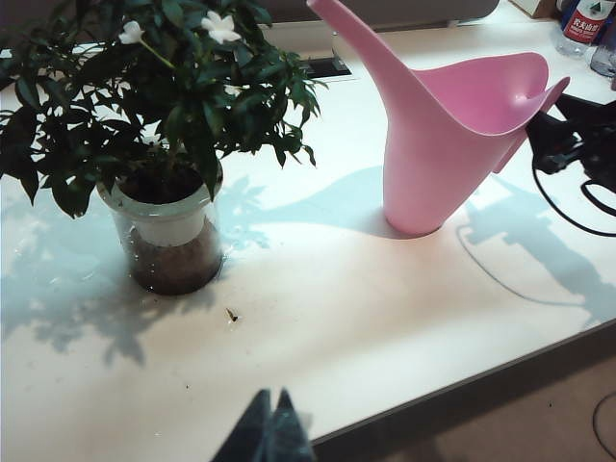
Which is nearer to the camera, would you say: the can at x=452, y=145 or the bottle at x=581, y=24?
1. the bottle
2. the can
2. the can
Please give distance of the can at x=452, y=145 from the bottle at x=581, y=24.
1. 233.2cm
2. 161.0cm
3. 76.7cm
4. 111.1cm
3. 76.7cm
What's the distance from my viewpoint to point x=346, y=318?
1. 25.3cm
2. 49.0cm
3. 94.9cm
2. 49.0cm
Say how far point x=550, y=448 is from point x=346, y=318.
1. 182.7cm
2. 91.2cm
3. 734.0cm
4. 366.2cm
2. 91.2cm
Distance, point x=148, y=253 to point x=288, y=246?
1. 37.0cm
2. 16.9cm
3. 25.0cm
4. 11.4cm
2. 16.9cm
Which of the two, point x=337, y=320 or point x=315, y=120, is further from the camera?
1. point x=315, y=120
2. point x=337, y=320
1. point x=315, y=120
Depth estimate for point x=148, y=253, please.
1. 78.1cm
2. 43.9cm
2. 43.9cm
